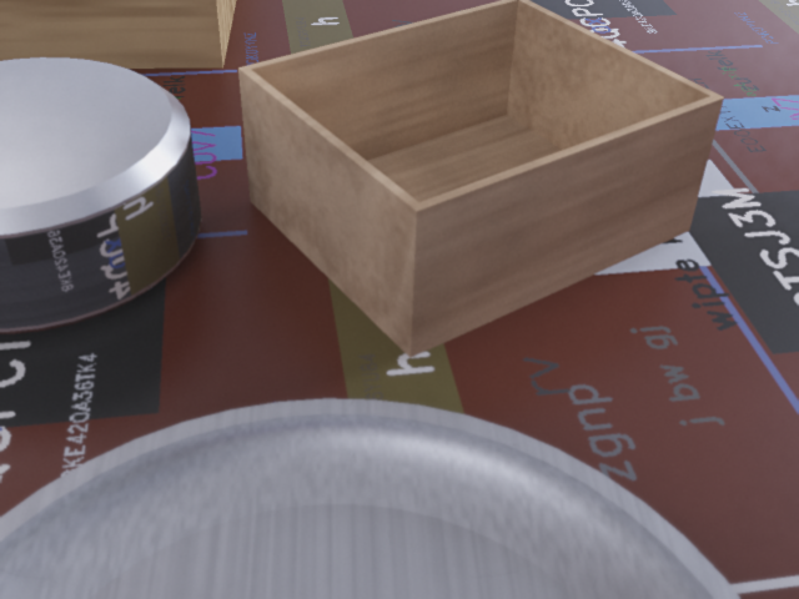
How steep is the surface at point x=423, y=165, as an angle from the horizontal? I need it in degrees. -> 0
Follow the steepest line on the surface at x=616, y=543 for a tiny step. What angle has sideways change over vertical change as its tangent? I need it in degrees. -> 50
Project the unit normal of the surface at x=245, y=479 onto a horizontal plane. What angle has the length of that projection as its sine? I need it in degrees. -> 27
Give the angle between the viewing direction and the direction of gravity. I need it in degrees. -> 51
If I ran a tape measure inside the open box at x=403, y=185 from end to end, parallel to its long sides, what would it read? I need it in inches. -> 4
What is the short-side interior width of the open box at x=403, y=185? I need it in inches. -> 3
